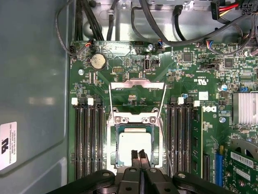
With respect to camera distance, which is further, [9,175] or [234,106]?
[234,106]

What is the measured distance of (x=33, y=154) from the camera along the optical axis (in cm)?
14.5

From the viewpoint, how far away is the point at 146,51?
231 mm

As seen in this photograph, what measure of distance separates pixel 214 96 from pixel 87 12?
0.220 meters

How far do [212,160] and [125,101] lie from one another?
14.8 centimetres

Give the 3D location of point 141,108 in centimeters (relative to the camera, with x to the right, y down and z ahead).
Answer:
(1.7, 1.6, 22.8)

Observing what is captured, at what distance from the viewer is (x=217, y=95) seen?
0.754ft

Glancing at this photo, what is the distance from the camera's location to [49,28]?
0.176m

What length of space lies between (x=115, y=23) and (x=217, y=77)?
168mm

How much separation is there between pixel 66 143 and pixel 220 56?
0.249m

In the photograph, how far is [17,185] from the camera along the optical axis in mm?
123

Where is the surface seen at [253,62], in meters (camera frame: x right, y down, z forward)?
(0.178, -0.049, 0.232)

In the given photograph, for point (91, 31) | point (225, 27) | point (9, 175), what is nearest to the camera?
point (9, 175)

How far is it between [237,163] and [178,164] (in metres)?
0.070

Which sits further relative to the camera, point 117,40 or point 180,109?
point 117,40

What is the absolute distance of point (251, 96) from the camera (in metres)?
0.220

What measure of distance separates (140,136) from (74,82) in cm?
11.8

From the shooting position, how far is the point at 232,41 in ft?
0.816

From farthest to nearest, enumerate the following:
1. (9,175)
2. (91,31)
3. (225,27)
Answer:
(91,31)
(225,27)
(9,175)

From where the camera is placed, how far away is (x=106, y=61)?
0.752 feet

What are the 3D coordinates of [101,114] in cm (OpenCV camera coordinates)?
(-3.8, 2.4, 22.4)

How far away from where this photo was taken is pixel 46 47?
17.0cm
